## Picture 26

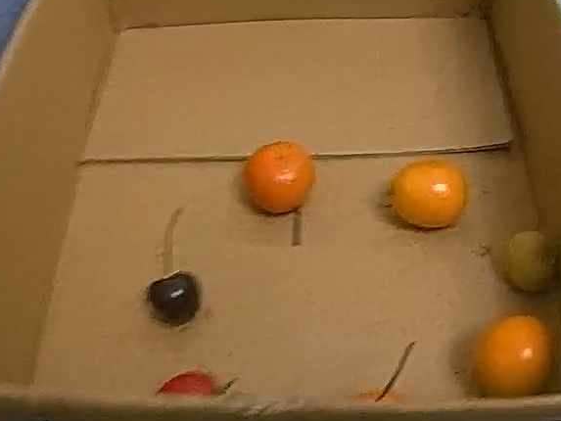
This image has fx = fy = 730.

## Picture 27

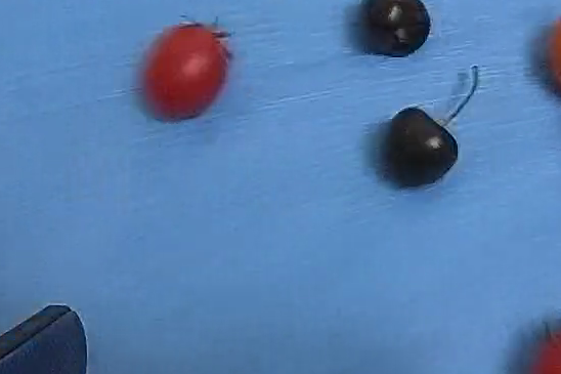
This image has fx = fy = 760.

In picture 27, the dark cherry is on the right.
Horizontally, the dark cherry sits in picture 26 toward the left.
